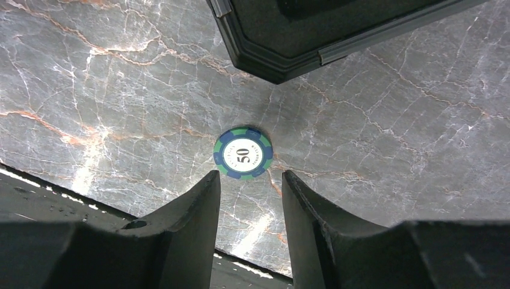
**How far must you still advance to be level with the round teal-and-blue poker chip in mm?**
The remaining forward travel before the fingers are even with the round teal-and-blue poker chip is 26 mm.

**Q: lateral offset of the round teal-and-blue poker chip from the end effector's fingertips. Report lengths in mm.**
In the left-right direction, the round teal-and-blue poker chip is displaced from the claw by 5 mm to the left.

